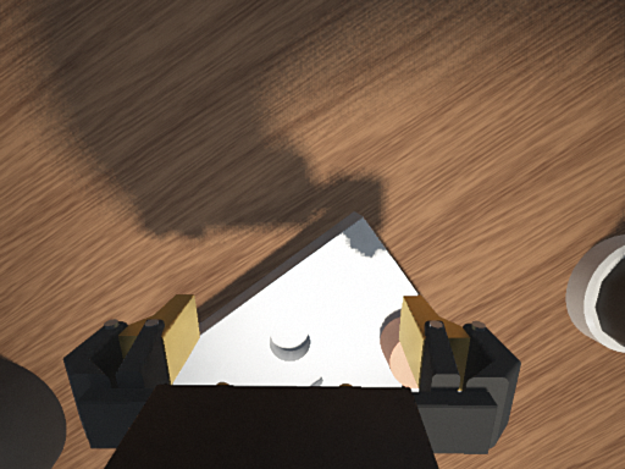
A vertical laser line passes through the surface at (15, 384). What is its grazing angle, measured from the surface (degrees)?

8

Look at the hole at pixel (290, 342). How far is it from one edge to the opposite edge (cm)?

2.8

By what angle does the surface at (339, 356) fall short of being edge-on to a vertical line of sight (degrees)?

90

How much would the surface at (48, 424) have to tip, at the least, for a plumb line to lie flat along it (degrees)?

8

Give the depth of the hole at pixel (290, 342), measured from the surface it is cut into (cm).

1.4

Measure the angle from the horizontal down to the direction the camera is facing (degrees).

80

